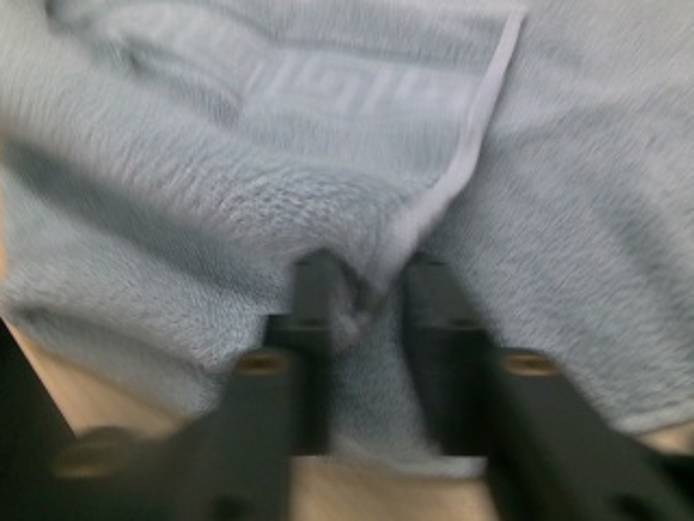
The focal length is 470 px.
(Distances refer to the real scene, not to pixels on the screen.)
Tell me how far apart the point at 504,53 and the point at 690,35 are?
0.251 ft

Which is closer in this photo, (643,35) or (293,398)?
(293,398)

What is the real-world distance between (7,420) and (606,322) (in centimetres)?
26.0

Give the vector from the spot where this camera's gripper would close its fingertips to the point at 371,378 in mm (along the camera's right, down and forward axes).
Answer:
(4, 27, 23)

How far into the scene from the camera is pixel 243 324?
14.1 cm

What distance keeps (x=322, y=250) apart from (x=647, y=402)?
89mm

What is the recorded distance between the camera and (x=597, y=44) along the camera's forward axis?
0.200 metres

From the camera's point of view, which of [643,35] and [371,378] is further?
[643,35]

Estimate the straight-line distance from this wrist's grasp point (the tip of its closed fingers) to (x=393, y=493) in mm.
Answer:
63

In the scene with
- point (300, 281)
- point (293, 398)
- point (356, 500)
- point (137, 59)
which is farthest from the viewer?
point (137, 59)

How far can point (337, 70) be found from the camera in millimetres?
203

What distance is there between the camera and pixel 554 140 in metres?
0.179

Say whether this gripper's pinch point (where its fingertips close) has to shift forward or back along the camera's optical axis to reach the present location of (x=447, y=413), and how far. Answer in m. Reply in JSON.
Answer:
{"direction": "back", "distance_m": 0.034}

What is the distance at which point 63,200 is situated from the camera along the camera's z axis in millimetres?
171

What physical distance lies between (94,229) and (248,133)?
6.9 cm

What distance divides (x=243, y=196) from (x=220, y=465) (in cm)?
8.4

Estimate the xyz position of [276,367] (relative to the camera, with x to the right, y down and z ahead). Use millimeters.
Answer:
(-11, 16, 70)

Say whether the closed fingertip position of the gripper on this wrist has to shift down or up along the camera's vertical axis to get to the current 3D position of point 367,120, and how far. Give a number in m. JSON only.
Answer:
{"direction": "up", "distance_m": 0.061}

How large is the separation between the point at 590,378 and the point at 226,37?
0.643 ft

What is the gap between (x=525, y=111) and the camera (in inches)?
7.31

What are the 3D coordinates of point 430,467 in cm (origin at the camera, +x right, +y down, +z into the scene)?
(2.3, 5.7, 13.0)

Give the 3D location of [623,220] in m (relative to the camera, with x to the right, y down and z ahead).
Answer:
(0.092, -0.013, 0.161)

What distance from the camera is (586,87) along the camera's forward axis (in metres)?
0.189

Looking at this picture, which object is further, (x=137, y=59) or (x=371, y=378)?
(x=137, y=59)

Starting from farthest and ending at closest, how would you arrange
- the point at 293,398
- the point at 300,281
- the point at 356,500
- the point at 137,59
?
the point at 137,59 > the point at 356,500 > the point at 300,281 > the point at 293,398

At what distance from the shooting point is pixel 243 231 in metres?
0.126

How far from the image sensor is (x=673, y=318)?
0.442ft
